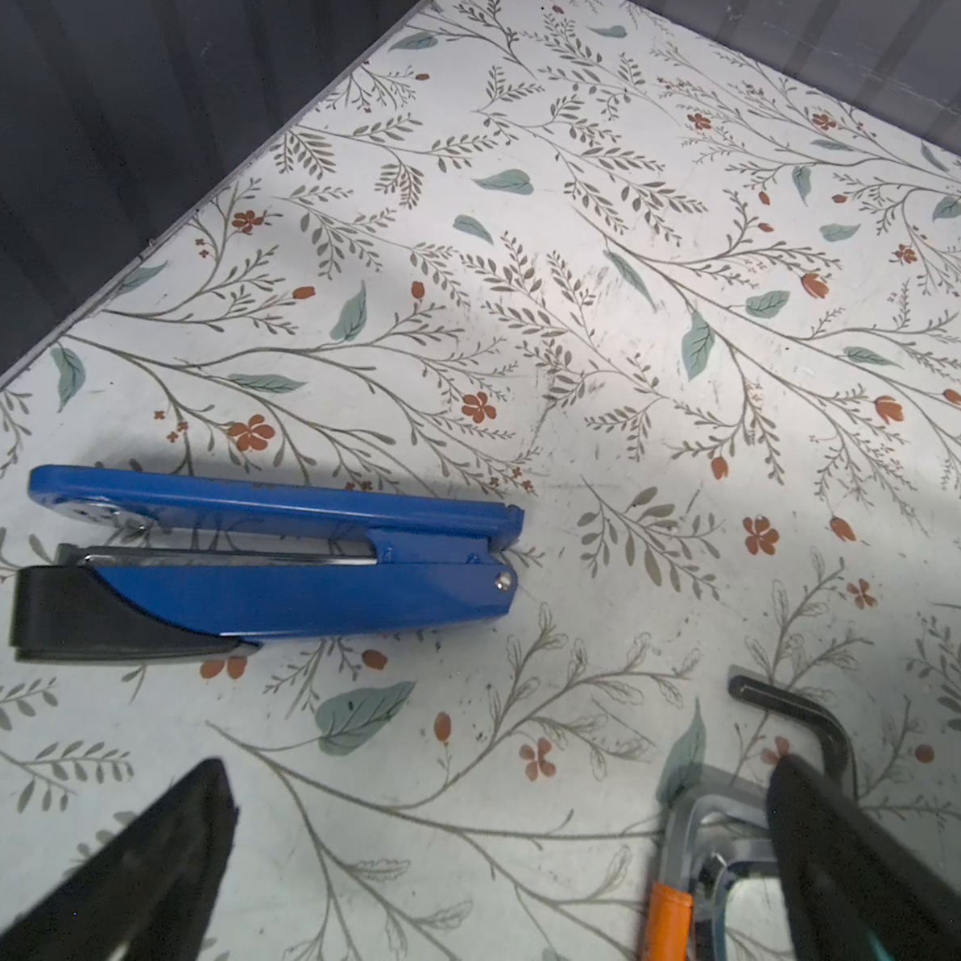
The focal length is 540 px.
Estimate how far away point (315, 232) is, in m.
0.259
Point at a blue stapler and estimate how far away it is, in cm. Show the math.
Location: (118, 603)
Edges: (58, 563), (510, 603)
Span in pixels = √((510 − 58)² + (603 − 563)²) = 454 px
Real span ≈ 13.7 cm
Distance = focal length × real span ÷ span in pixels = 540 × 13.7 ÷ 454 = 16.3 cm
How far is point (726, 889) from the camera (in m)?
0.167
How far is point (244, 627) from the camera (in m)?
0.160
